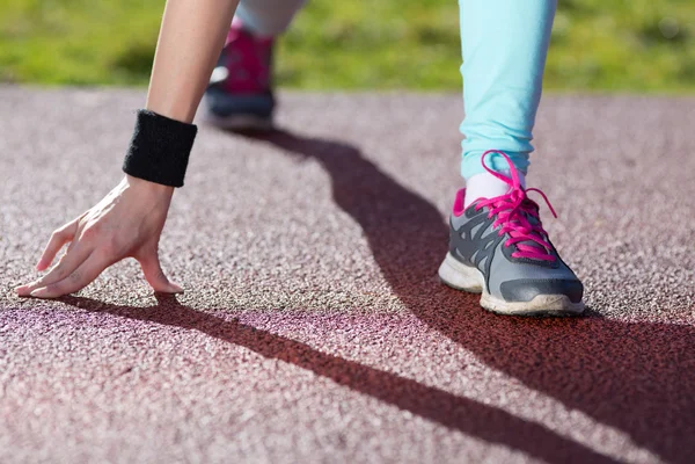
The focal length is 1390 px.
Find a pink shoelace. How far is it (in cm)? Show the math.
Pixel: (518, 216)
Endpoints: (487, 151), (541, 260)
Span in the image = sqrt((541 - 487)^2 + (260 - 151)^2) = 122 px
True span ≈ 12.8 cm
Distance from the camera = focal length * true span / span in the image = 1390 * 12.8 / 122 = 145.8 cm
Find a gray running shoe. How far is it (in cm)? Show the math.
Pixel: (509, 255)
Endpoints: (458, 193), (558, 314)
Span in the image = sqrt((558 - 458)^2 + (314 - 193)^2) = 157 px
True span ≈ 16.4 cm
Distance from the camera = focal length * true span / span in the image = 1390 * 16.4 / 157 = 145.2 cm
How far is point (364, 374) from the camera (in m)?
1.277
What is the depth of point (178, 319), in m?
1.393
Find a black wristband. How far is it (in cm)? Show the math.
Pixel: (159, 149)
Endpoints: (150, 181), (168, 118)
Span in the image = sqrt((168 - 150)^2 + (181 - 118)^2) = 66 px
True span ≈ 6.6 cm
Distance from the camera = focal length * true span / span in the image = 1390 * 6.6 / 66 = 139.0 cm
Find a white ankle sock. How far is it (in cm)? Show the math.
Pixel: (488, 187)
Endpoints: (466, 193), (524, 176)
Span in the image = sqrt((524 - 466)^2 + (193 - 176)^2) = 60 px
True span ≈ 6.5 cm
Distance from the camera = focal length * true span / span in the image = 1390 * 6.5 / 60 = 150.6 cm
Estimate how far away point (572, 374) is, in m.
1.284
